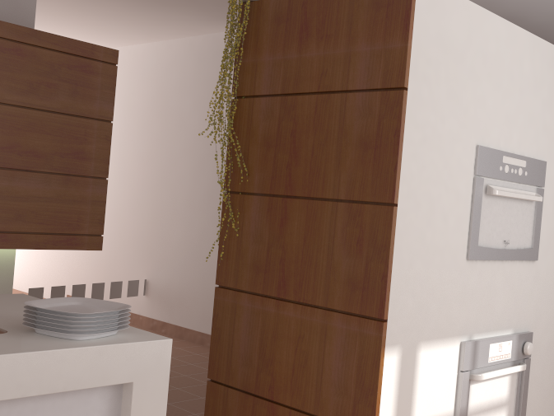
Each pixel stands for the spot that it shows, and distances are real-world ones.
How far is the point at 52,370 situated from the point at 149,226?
15.8 ft

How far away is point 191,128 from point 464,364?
3.78m

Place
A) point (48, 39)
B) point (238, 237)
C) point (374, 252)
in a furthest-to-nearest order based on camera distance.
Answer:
point (48, 39) → point (238, 237) → point (374, 252)

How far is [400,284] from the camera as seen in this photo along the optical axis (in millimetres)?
2539

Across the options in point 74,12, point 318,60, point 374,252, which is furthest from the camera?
point 74,12

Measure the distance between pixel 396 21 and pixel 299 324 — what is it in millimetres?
1164

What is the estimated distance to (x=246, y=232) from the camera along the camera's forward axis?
300cm

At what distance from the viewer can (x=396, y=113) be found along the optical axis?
250cm

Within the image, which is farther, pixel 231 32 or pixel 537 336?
pixel 537 336

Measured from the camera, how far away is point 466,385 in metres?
2.86

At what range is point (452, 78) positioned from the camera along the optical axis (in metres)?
2.69

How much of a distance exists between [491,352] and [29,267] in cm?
606

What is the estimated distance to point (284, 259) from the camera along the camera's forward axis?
2.84m

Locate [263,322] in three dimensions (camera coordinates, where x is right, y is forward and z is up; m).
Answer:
(-0.05, 2.90, -0.45)

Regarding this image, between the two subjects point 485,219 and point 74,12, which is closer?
point 485,219

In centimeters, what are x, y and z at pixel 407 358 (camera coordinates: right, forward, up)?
(47, 260, -54)

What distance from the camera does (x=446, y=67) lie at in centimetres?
265

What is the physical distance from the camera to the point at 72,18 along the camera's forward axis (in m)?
5.94

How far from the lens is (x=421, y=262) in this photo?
2.62m

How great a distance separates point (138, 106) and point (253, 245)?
4.00 meters

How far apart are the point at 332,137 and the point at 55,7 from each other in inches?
146

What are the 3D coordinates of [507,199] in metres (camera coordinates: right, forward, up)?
(0.97, 3.03, 0.03)

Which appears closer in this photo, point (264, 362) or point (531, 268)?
point (264, 362)
